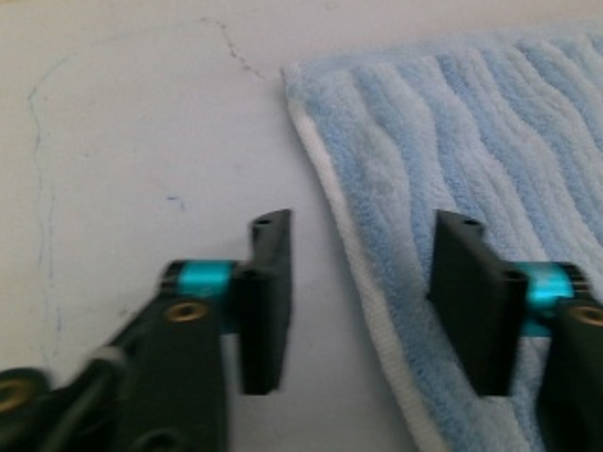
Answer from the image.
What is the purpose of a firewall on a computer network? A firewall monitors network traffic and blocks connections that its rules do not permit.
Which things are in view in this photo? A light blue ribbed towel, a pale surface with faint marks, and black gripper jaws with teal parts are in view.
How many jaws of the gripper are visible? Two jaws
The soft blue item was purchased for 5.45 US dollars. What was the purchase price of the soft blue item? The purchase price of the soft blue item was 5.45 US dollars.
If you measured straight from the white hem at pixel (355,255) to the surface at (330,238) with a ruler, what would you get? approx. 9 mm
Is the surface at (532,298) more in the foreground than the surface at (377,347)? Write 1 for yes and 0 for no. 1
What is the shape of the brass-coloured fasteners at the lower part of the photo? The brass-coloured fasteners are round.
